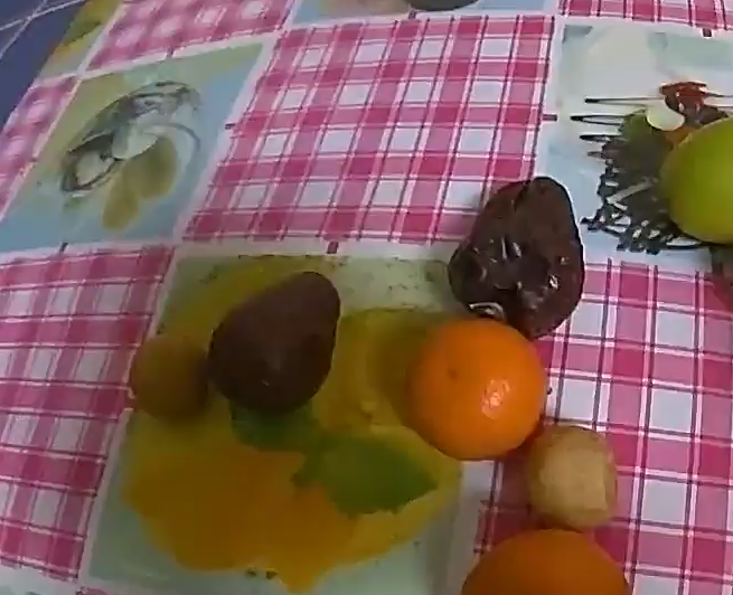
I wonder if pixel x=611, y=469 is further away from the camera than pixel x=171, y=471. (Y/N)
N
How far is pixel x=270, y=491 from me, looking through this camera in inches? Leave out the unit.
7.6
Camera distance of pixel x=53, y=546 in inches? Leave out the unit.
8.1
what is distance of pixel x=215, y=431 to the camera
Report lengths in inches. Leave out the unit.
8.3
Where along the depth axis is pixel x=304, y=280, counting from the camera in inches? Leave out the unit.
8.2
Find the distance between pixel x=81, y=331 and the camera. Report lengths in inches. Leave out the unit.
9.9
